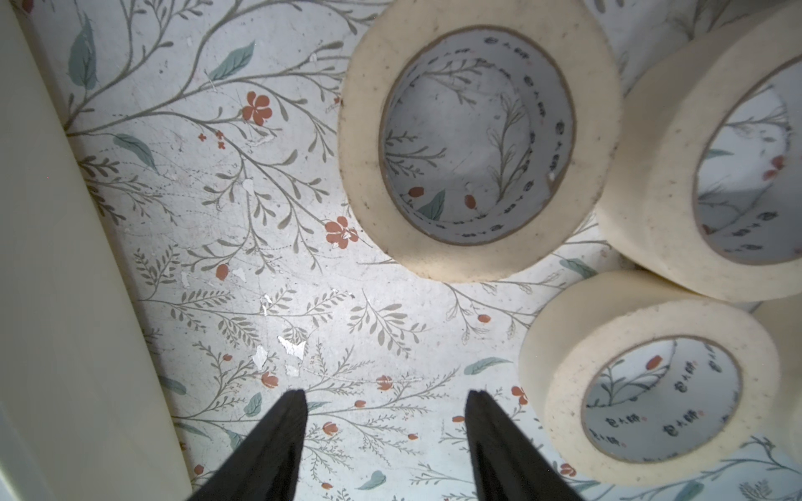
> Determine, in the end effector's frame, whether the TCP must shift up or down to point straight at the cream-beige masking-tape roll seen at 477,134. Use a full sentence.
In the gripper frame, pointing straight at the cream-beige masking-tape roll seen at 477,134 requires the gripper to move up.
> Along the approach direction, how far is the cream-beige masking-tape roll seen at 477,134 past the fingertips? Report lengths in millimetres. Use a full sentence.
The gripper's remaining advance to be level with the cream-beige masking-tape roll seen at 477,134 is 98mm.
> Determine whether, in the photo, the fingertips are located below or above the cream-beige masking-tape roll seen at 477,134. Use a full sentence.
In the photo, the fingertips are below the cream-beige masking-tape roll seen at 477,134.
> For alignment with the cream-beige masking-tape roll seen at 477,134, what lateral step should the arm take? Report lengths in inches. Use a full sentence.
I need to move sideways to line up with the cream-beige masking-tape roll seen at 477,134, and the move is 1.8in right.
